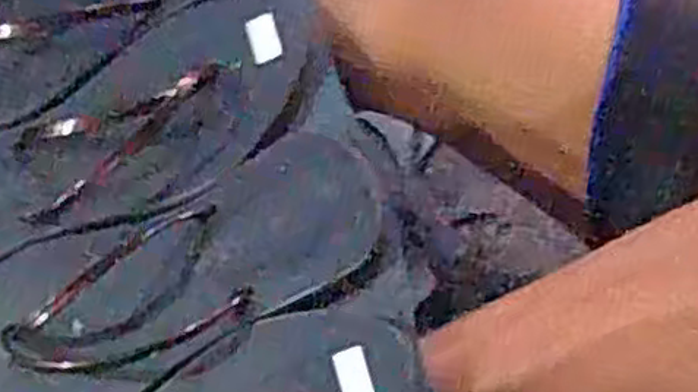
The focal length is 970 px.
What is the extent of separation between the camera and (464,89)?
0.450 meters

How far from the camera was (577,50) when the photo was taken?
45.2 centimetres

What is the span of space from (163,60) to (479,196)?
163 mm

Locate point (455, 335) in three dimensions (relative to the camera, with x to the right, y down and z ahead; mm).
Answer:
(44, 58, 404)

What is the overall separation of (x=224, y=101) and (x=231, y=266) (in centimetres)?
8.0

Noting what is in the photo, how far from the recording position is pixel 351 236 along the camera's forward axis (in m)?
0.424

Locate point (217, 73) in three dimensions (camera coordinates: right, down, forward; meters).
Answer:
(-0.062, -0.058, 0.454)

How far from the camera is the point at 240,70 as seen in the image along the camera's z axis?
454 millimetres

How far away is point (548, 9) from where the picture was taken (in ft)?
1.495

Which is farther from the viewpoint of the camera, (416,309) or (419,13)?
(419,13)

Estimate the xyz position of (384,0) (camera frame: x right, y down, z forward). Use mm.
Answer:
(16, -90, 452)

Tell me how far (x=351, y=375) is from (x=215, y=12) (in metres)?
0.189

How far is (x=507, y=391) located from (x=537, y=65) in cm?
15.2

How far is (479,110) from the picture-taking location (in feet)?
1.469

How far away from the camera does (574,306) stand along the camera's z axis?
384 millimetres

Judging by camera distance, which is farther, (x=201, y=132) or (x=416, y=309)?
(x=201, y=132)

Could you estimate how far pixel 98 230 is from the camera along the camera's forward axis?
0.458m

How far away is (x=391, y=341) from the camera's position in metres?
0.408

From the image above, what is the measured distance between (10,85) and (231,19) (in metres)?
0.131

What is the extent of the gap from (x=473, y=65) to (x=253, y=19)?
0.344ft

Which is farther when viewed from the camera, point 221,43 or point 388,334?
point 221,43
